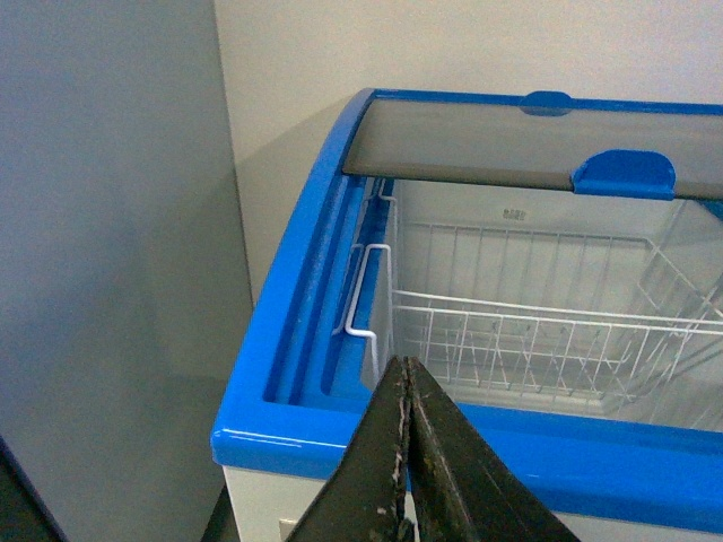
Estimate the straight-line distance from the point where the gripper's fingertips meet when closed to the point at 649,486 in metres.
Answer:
0.162

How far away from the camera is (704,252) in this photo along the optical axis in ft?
1.898

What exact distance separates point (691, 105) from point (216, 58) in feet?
2.270

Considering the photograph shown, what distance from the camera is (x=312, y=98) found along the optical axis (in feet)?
2.317

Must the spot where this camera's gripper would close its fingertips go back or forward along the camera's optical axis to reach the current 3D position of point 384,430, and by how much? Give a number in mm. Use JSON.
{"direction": "back", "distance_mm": 27}

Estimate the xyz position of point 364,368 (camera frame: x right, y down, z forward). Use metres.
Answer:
(0.002, 0.061, 0.301)

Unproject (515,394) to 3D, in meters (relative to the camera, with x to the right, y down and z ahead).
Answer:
(0.236, 0.179, 0.686)

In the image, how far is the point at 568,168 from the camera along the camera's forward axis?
0.407 metres

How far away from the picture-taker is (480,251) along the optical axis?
723 millimetres

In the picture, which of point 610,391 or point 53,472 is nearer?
point 53,472

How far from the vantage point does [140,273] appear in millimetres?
559

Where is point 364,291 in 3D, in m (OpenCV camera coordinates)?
(0.003, 0.012, 0.375)

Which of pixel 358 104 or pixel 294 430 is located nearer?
pixel 294 430

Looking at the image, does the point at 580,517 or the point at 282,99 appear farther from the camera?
the point at 282,99

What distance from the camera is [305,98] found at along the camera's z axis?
70.7 cm

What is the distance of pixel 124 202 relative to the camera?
516 millimetres

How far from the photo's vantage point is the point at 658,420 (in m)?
0.585

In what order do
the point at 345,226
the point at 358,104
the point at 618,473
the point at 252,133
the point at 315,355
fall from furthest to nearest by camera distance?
the point at 252,133 > the point at 358,104 > the point at 345,226 > the point at 315,355 > the point at 618,473

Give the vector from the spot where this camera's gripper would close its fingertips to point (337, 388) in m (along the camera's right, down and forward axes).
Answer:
(-0.023, 0.047, 0.174)

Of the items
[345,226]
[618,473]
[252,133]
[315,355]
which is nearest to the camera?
[618,473]

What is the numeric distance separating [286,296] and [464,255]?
1.652 feet

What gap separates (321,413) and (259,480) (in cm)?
5.1

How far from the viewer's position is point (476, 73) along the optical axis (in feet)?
2.165

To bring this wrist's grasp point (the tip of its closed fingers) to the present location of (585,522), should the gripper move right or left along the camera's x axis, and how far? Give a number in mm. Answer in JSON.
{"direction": "right", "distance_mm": 96}

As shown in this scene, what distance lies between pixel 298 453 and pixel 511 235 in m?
0.576

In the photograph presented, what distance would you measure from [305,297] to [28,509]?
0.391 m

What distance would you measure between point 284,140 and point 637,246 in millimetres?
584
